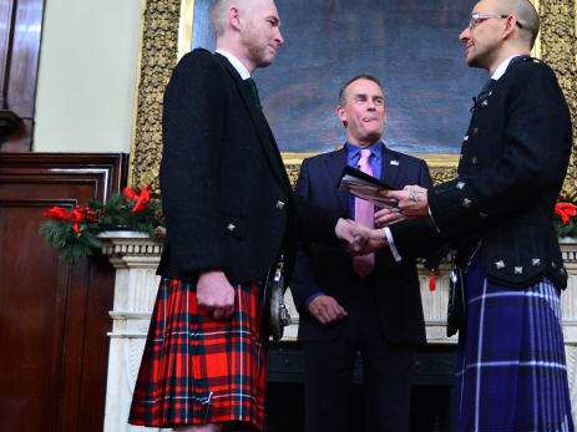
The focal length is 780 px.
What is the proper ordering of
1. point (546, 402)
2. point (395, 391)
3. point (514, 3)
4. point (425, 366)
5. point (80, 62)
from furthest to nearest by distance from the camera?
point (80, 62)
point (425, 366)
point (395, 391)
point (514, 3)
point (546, 402)

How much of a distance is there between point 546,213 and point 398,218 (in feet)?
1.52

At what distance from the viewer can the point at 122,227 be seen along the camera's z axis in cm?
380

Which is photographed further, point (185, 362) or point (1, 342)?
point (1, 342)

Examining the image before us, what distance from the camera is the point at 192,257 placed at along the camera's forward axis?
1.95m

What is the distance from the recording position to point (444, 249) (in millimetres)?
2761

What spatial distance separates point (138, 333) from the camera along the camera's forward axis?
148 inches

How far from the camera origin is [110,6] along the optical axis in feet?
14.6

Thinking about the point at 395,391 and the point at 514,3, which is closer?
the point at 514,3

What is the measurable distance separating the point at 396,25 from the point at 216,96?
2.35m

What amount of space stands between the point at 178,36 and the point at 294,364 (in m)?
1.85

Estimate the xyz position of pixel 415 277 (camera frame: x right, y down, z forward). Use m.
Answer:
(0.45, 0.22, 2.75)

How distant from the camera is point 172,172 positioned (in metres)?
2.02

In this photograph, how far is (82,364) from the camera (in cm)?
395

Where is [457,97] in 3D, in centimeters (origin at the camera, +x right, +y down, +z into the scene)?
(89, -62, 406)

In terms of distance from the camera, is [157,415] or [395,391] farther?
[395,391]

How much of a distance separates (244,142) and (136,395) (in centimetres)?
72

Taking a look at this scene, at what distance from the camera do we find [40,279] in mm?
4094

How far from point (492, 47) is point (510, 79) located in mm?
161

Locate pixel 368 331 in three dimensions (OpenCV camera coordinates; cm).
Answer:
(27, 40, 264)

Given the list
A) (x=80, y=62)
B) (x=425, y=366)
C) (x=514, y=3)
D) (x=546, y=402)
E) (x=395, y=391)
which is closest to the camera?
(x=546, y=402)

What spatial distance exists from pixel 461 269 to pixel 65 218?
2325mm

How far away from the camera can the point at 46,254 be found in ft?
13.5
